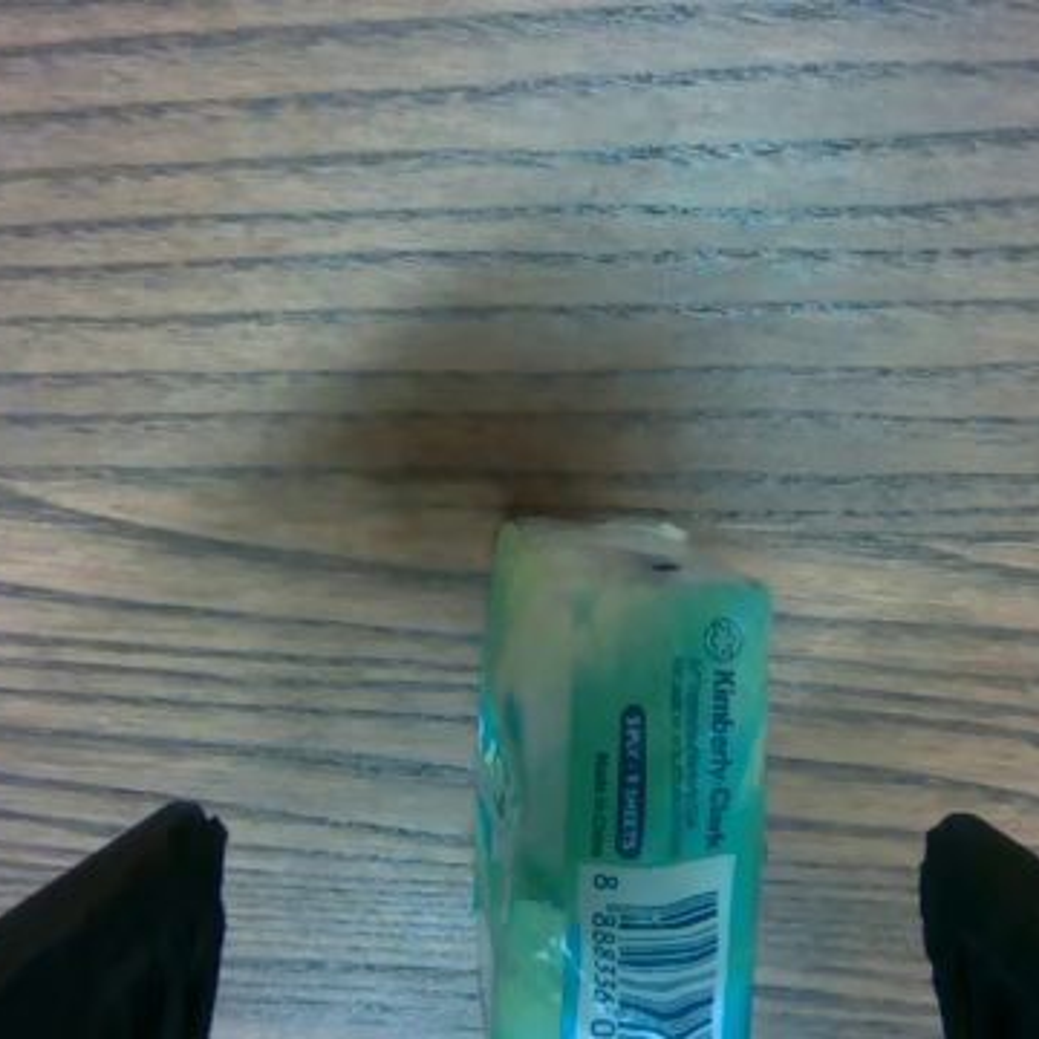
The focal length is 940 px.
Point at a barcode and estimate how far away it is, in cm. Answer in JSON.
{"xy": [653, 927], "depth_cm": 7.8}
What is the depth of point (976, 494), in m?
0.140
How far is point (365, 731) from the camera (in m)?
0.142
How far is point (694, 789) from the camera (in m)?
0.078
